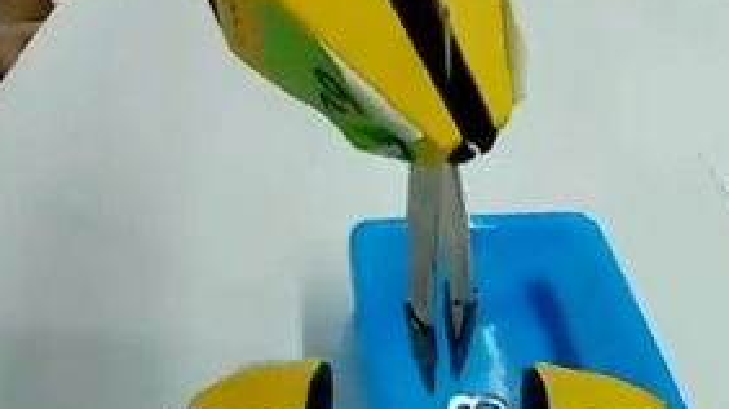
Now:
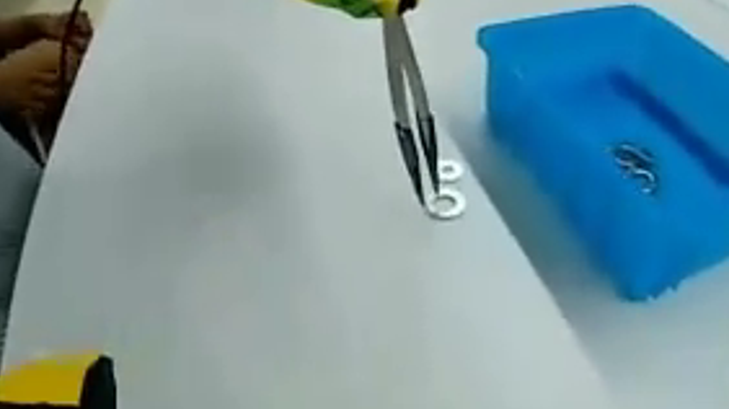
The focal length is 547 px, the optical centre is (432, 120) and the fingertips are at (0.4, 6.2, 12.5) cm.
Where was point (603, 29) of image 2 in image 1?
[535, 240]
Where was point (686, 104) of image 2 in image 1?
[591, 355]
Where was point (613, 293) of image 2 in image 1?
out of view
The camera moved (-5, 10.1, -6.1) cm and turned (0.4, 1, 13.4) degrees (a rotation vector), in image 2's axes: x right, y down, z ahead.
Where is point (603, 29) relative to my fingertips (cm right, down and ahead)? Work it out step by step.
Match in image 1: (535, 240)
Lens distortion: small
Corrected for the turn = (535, 240) rotated by (-0.4, -1, -13.4) degrees = (551, 218)
Shift in y = 218 − 29 = 189 px
Pixels from centre = 218 − 120 = 98 px
Depth = (focal length × move down − pixels from centre × move ahead) ÷ shift = (547 × 10.1 − 98 × (-6.1)) ÷ 189 = (5524.7 − (-597.8)) ÷ 189 = 6122.5 ÷ 189 = 32.4 cm
Right of the camera ≈ 10.6 cm
Down from the camera ≈ -5.6 cm
Offset = (right, down, depth) − fingertips = (10.6, -5.6, 32.4) − (0.4, 6.2, 12.5) = (10.2, -11.8, 19.9) cm
Would the fingertips close on that exact spot? no
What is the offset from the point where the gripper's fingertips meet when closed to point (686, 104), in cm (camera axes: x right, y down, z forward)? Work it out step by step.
Match in image 1: (591, 355)
Lens distortion: too large to triangulate
Depth by eye ≈ 29.4 cm
Right of the camera ≈ 14.7 cm
Down from the camera ≈ -0.9 cm
Offset = (right, down, depth) − fingertips = (14.7, -0.9, 29.4) − (0.4, 6.2, 12.5) = (14.3, -7.1, 16.9) cm
Would the fingertips close on that exact spot? no
